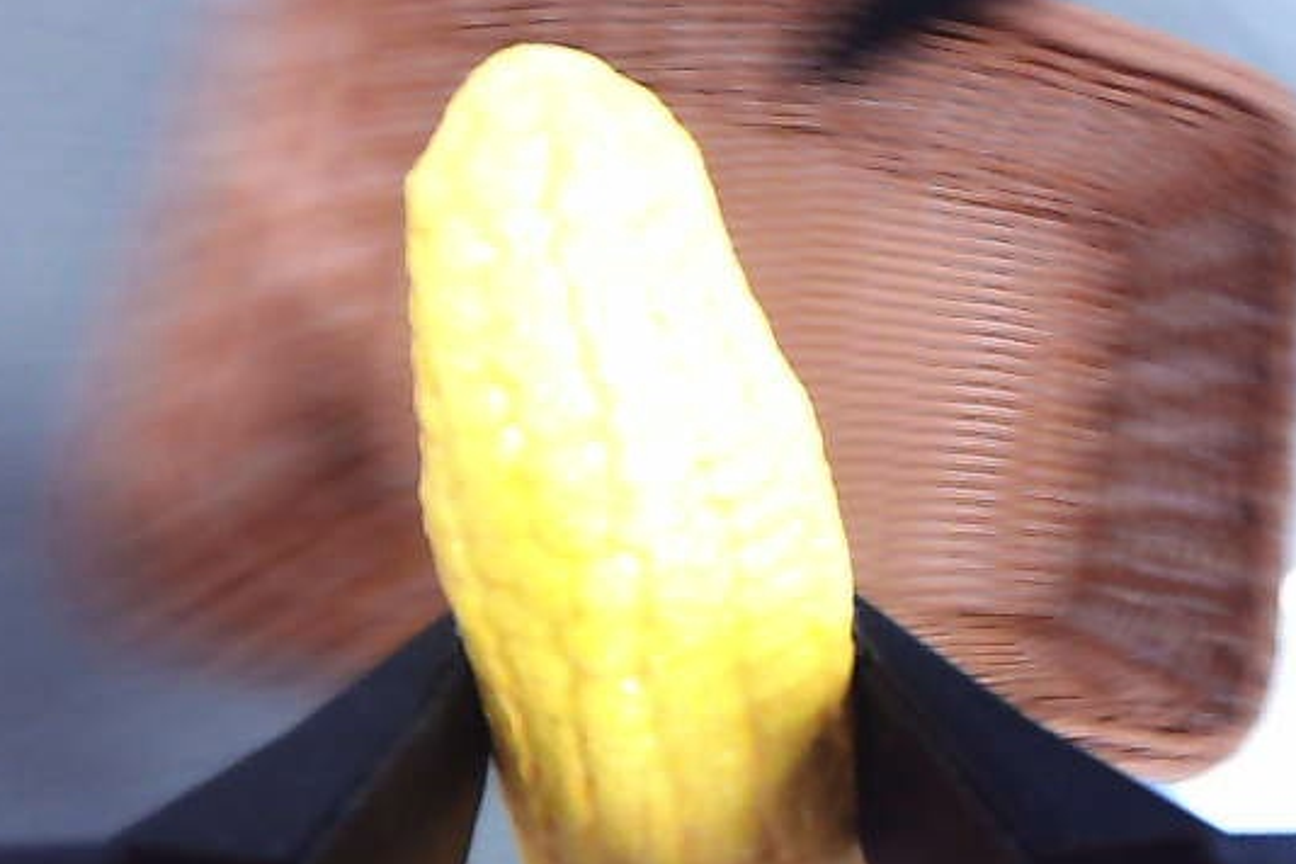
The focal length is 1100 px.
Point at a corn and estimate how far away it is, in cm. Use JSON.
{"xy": [624, 525], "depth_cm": 12.5}
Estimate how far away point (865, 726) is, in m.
0.14
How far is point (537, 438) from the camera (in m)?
0.12
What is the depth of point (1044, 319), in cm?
37.0
